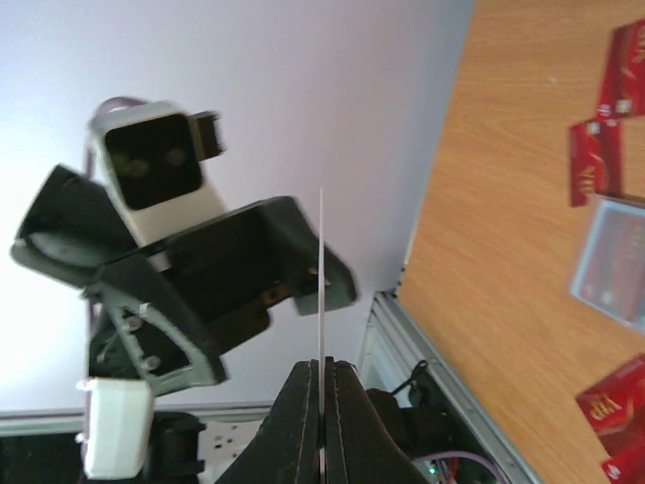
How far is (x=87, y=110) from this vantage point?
0.577m

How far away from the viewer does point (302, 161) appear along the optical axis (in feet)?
2.236

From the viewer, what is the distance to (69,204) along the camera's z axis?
237mm

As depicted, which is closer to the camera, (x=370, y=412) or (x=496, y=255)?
(x=370, y=412)

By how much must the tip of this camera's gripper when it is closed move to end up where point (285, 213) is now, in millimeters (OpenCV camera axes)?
(-18, -47, 111)

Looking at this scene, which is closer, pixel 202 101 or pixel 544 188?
pixel 544 188

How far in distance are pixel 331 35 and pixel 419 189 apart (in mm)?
312

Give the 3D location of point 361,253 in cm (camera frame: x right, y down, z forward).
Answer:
(8.2, 2.8, 77.9)

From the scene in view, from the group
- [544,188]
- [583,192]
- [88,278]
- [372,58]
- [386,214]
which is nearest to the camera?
[88,278]

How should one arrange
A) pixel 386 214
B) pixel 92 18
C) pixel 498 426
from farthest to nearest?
pixel 386 214 > pixel 92 18 > pixel 498 426

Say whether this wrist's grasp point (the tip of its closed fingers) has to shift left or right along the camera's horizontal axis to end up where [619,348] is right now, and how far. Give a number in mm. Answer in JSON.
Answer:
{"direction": "right", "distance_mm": 261}

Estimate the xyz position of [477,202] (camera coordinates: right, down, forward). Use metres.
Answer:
(0.216, -0.051, 0.542)

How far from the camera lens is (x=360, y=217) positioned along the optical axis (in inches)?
29.43

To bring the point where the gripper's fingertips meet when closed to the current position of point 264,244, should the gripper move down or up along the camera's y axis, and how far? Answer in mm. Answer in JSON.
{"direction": "up", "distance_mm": 31}

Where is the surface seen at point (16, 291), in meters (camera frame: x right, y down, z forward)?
(-0.508, 0.088, 0.657)

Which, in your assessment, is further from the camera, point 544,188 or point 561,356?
point 544,188

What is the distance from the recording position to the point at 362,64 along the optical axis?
0.639m

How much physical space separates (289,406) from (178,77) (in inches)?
24.42

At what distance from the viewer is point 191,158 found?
0.199 metres

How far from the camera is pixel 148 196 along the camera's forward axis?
195 millimetres

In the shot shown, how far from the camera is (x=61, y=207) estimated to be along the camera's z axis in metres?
0.235

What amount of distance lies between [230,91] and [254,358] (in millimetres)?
517

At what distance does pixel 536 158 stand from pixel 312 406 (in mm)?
465

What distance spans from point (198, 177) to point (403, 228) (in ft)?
2.018

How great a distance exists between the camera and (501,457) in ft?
1.509

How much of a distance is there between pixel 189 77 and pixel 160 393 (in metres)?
0.532

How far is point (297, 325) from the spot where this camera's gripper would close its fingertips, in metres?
0.730
